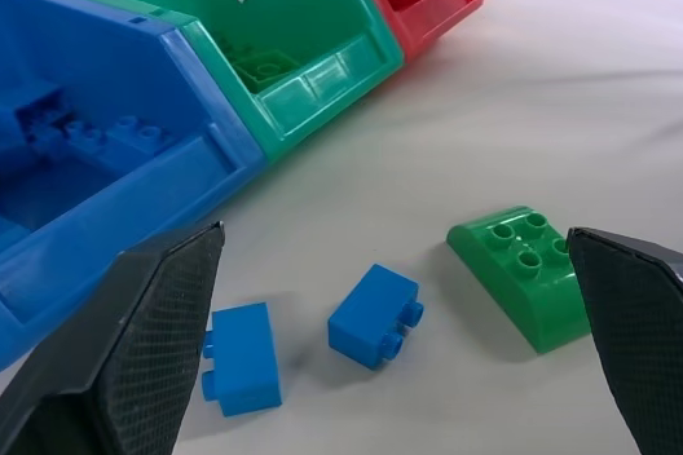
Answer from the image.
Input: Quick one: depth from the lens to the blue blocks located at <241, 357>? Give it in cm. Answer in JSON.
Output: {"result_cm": 16}
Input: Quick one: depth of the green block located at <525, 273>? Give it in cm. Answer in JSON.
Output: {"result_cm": 19}
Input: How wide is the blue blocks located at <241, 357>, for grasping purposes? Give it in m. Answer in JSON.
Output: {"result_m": 0.02}
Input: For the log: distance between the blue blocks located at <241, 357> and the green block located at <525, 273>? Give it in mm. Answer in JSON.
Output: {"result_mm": 104}
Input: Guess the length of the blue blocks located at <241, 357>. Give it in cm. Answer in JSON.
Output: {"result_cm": 3}
